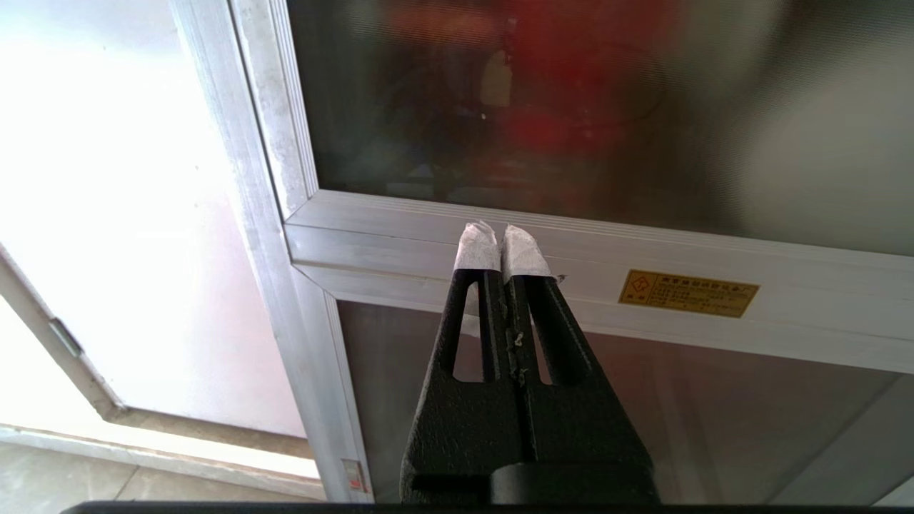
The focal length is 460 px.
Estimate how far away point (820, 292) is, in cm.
33.2
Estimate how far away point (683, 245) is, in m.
0.328
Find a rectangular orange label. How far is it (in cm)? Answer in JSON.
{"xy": [688, 293], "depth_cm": 34.9}
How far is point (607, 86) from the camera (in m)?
0.270
